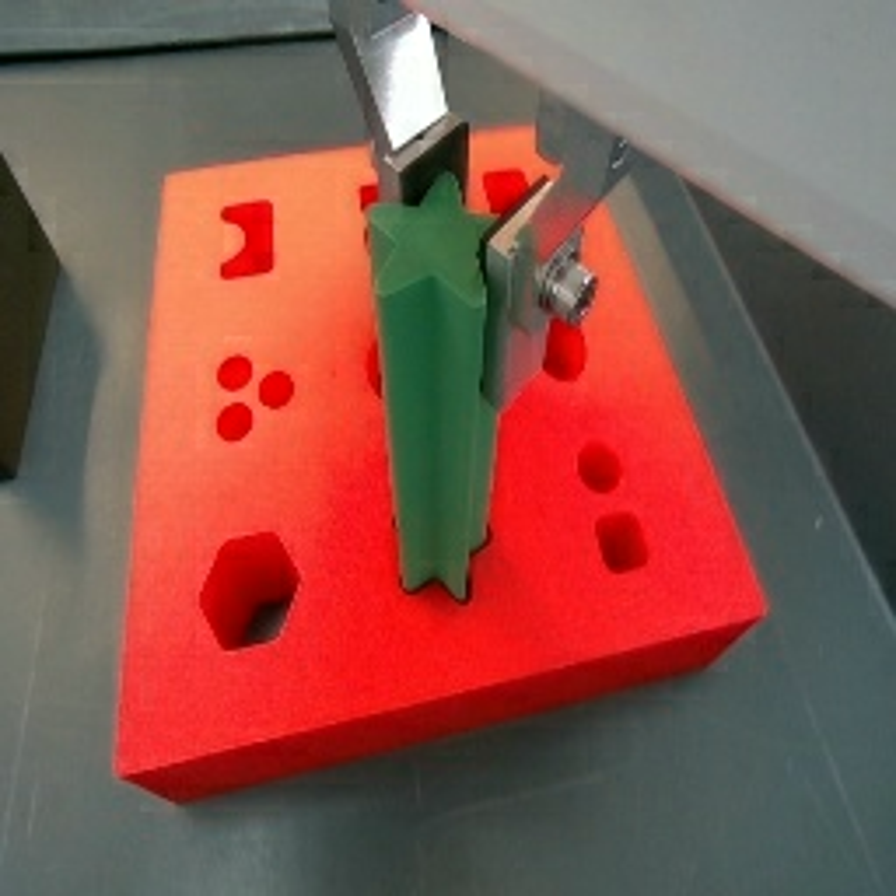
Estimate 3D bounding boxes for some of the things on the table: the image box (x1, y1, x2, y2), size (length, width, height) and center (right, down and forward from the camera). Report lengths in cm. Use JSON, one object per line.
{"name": "red block with holes", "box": [116, 150, 763, 802], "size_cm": [22.7, 22.5, 4.9], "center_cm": [-1.8, -1.6, 26.2]}

